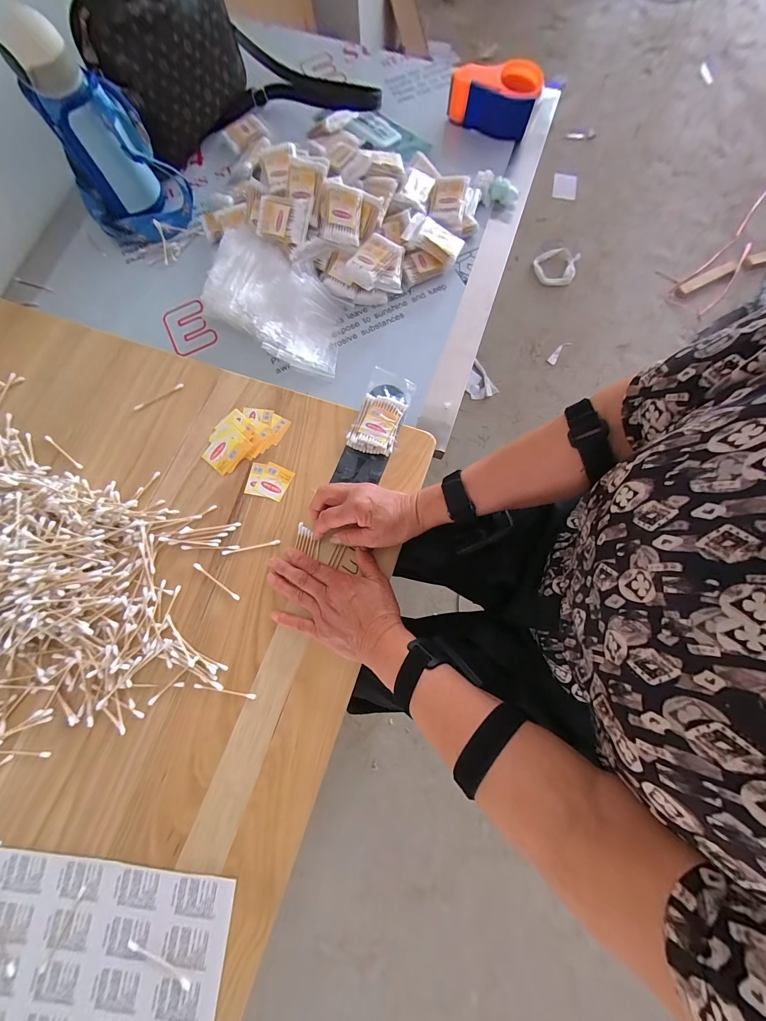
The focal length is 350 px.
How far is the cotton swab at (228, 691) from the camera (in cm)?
38.6
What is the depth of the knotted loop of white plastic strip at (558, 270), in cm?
114.9
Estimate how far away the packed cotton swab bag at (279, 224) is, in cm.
52.6
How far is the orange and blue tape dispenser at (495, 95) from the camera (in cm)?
65.1
